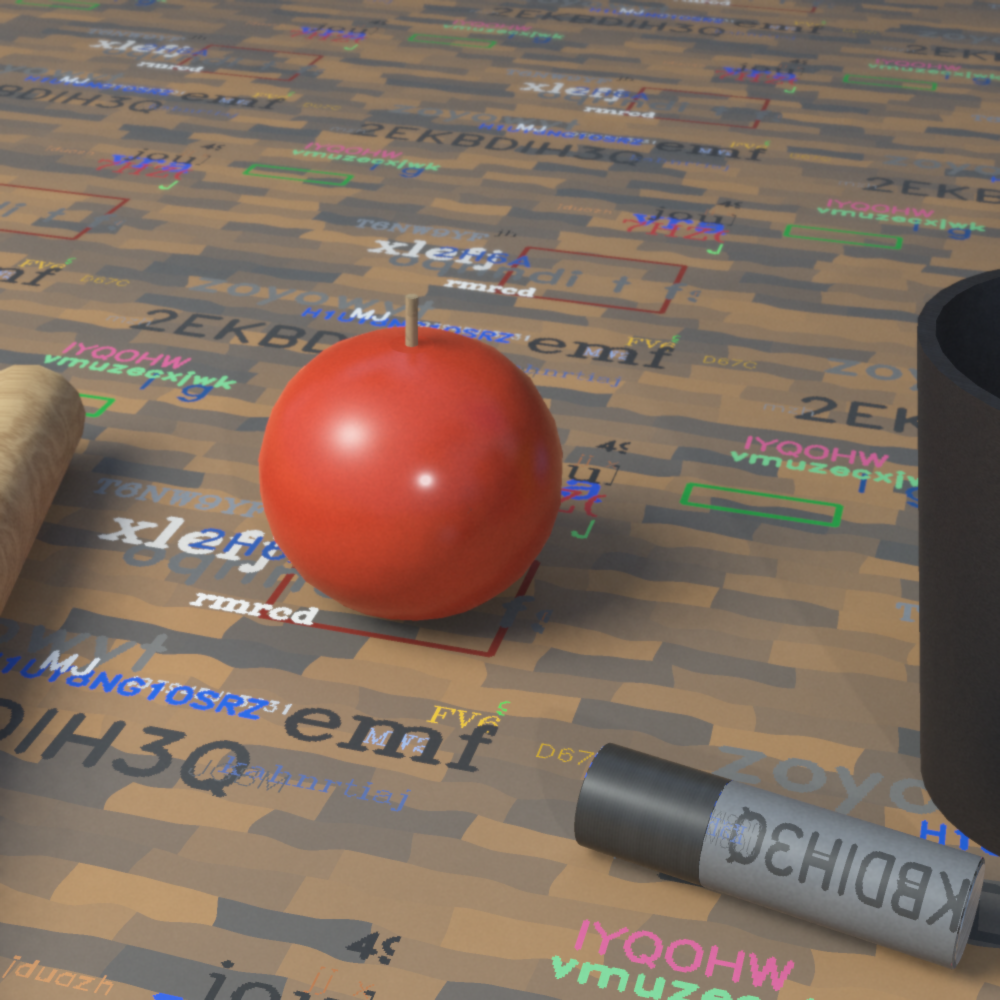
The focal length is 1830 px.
(1) Which of the battery at (x=781, y=853) or the spot at pixel (x=67, y=415) is the shorter distance from the camera?
Solution: The battery at (x=781, y=853), I think.
(2) The spot at pixel (x=434, y=735) closer than 20 cm to the lens? Write 1 for yes and 0 for no.
Solution: 0
(3) Depth to the spot at pixel (x=297, y=415), please.
Solution: Roughly 35.4 cm.
